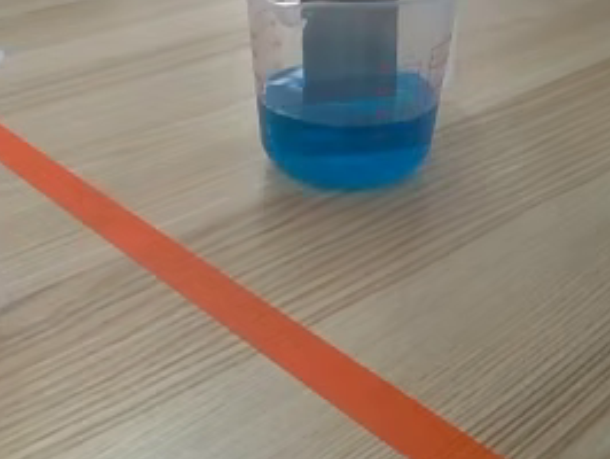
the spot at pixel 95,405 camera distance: 0.271 metres.
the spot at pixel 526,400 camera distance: 0.279 metres.
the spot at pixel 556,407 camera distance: 0.277 metres.
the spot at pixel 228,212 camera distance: 0.377 metres.
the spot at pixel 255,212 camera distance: 0.378 metres.
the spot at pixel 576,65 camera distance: 0.541 metres.
